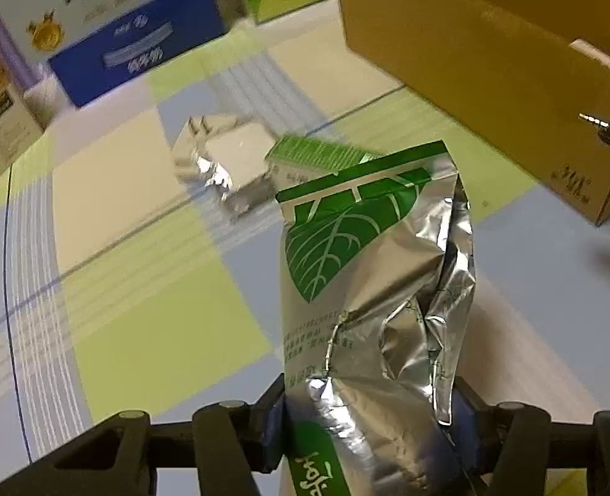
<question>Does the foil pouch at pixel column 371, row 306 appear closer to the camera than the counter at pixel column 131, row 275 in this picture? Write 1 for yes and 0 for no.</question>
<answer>1</answer>
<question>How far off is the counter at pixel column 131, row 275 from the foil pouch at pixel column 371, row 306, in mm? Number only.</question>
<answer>273</answer>
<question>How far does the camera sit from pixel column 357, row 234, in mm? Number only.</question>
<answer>162</answer>
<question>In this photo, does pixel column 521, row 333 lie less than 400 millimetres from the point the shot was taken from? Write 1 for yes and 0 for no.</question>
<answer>1</answer>
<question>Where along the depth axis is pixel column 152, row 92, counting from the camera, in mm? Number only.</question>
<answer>500</answer>
